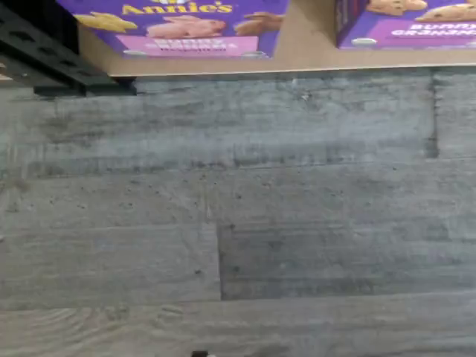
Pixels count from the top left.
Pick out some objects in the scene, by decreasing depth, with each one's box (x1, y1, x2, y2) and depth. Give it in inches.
purple cracker box: [335, 0, 476, 50]; 13.4 in
purple cracker box: [57, 0, 289, 58]; 12.2 in

